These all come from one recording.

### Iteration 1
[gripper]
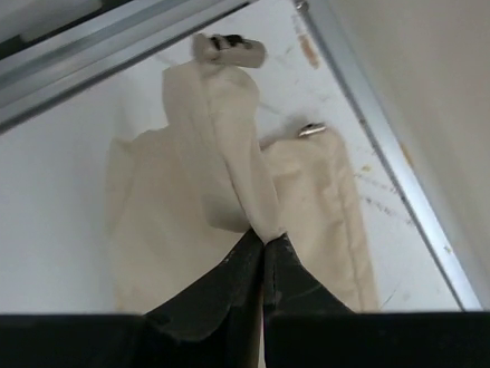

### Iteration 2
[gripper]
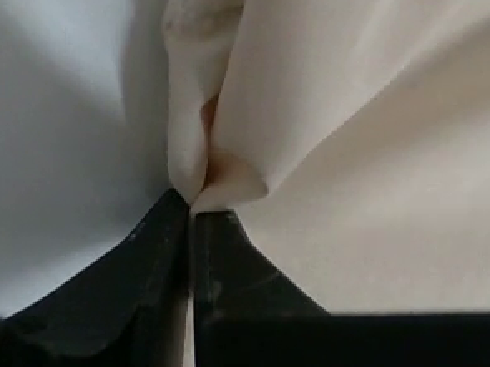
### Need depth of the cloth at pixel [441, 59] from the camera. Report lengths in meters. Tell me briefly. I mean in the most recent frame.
The cloth at pixel [441, 59] lies at roughly 0.167 metres from the camera.

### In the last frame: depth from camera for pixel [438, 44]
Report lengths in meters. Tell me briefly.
Pixel [438, 44] lies at roughly 0.165 metres from the camera.

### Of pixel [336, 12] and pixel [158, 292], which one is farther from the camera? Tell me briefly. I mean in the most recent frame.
For pixel [158, 292] versus pixel [336, 12], the deeper object is pixel [336, 12].

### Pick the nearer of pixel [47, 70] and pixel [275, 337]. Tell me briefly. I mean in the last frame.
Looking at pixel [47, 70] and pixel [275, 337], what sits nearer the lens is pixel [275, 337].

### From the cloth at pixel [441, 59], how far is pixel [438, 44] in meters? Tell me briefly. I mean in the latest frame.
Pixel [438, 44] lies at a distance from the cloth at pixel [441, 59] of about 0.004 metres.

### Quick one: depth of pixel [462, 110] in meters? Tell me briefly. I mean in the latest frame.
From the lens, pixel [462, 110] is about 0.174 metres away.

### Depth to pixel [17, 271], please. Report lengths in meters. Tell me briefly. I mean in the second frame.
The camera sees pixel [17, 271] at a depth of 0.136 metres.

